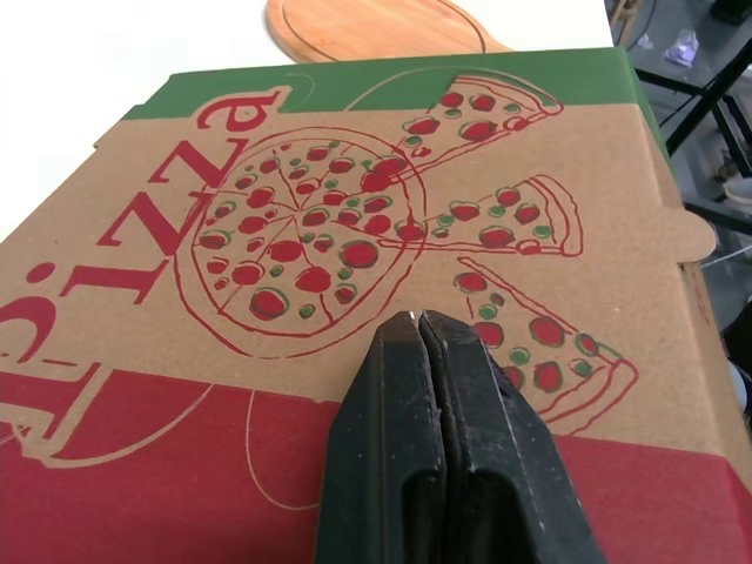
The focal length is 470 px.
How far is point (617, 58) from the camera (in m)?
0.162
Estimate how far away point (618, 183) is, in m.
0.124
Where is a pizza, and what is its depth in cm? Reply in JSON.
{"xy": [529, 217], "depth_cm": 12.3}
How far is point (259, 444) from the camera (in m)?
0.095
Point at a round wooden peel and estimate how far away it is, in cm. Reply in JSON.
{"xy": [314, 29], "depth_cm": 36.1}
